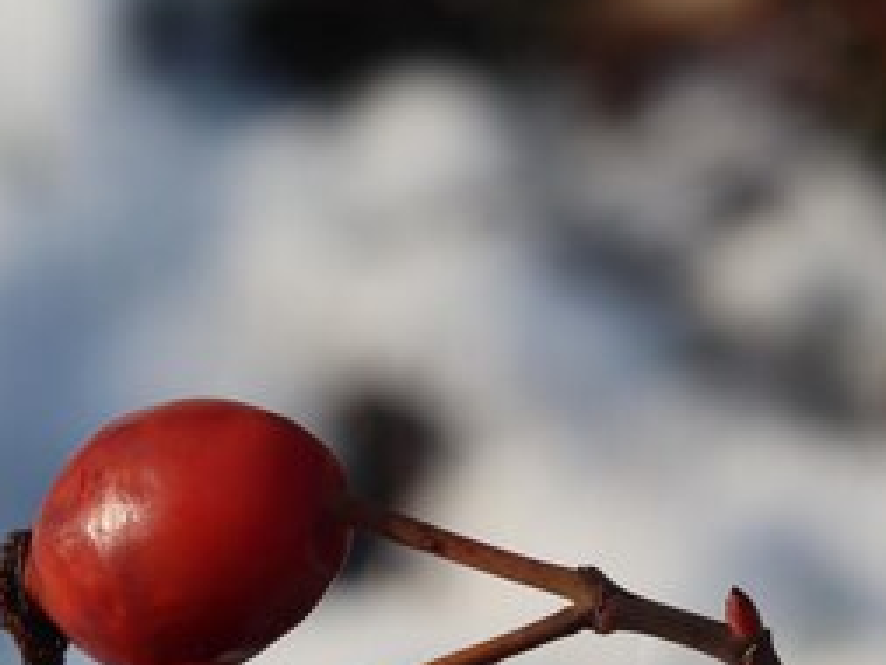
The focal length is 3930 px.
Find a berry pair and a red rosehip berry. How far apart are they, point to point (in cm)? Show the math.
Berry pair: pixel (180, 631), depth: about 19.5 cm
Red rosehip berry: pixel (183, 537), depth: about 19.2 cm
Difference across the image: about 0.5 cm
Depth difference = 19.5 - 19.2 = 0.3 cm
Straight-line distance = sqrt(difference across the image^2 + depth difference^2) = sqrt(0.5^2 + 0.3^2) = 0.6 cm
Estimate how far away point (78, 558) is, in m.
0.20
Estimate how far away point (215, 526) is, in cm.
19.2
